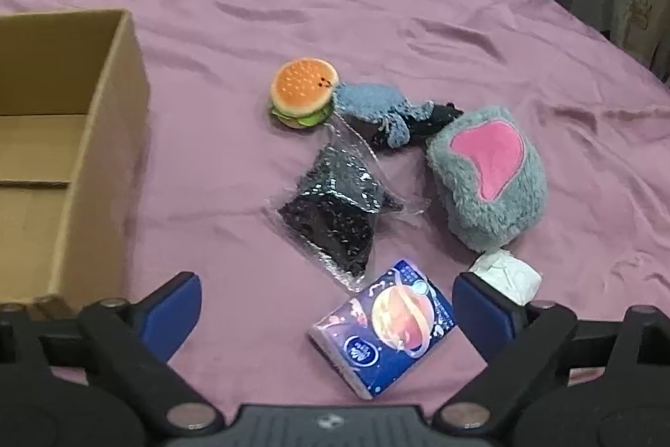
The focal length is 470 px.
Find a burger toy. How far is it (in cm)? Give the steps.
Position in the image: (303, 92)
Opposite edges: (269, 87), (334, 99)
Span in pixels = sqrt((334 - 269)**2 + (99 - 87)**2) = 66 px
Actual span ~ 4.7 cm
Depth = focal length * actual span / span in pixels = 470 * 4.7 / 66 = 33.5 cm
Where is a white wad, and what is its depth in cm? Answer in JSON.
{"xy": [507, 273], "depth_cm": 26.1}
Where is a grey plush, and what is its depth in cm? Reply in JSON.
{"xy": [488, 176], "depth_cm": 26.1}
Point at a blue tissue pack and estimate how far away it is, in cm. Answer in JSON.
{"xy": [384, 325], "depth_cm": 23.5}
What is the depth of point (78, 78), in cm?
28.9
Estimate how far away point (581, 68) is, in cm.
45.9
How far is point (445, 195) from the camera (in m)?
0.289
